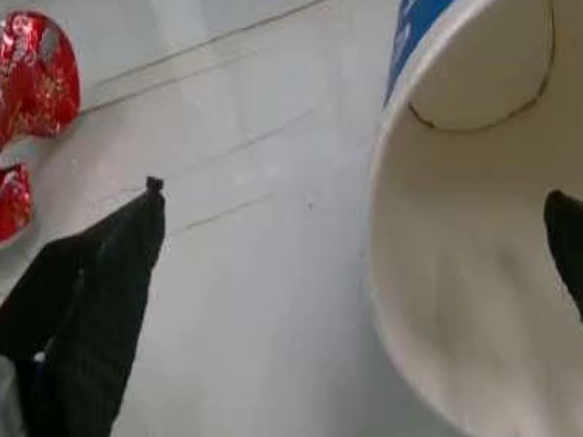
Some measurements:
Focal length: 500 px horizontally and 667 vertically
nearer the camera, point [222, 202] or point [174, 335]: Point [174, 335]
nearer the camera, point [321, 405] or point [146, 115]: Point [321, 405]
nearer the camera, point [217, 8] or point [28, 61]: Point [28, 61]
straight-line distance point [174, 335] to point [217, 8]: 23cm
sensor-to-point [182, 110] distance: 27cm
